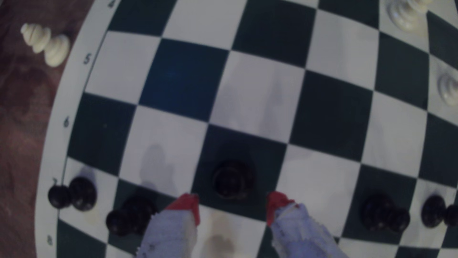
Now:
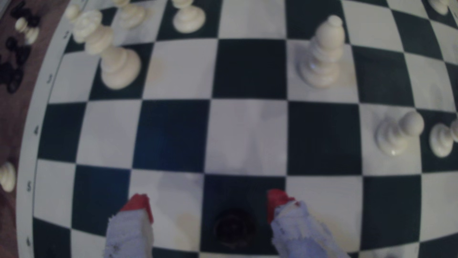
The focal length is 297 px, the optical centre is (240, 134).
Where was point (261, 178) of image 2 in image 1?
[353, 85]
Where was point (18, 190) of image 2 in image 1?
[68, 63]
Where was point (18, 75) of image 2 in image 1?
out of view
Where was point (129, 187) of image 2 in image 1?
[224, 66]
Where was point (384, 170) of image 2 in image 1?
[441, 113]
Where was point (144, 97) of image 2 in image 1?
out of view
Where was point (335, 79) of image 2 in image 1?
[415, 28]
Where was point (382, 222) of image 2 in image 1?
[434, 157]
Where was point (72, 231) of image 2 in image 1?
[137, 107]
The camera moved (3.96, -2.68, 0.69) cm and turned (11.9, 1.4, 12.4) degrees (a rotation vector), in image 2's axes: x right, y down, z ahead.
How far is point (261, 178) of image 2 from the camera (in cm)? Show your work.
In image 1: (353, 85)
Lens distortion: too large to triangulate
Depth by eye: about 13.2 cm
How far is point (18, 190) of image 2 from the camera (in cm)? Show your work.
In image 1: (68, 63)
Lens distortion: too large to triangulate
Depth by eye: about 13.5 cm
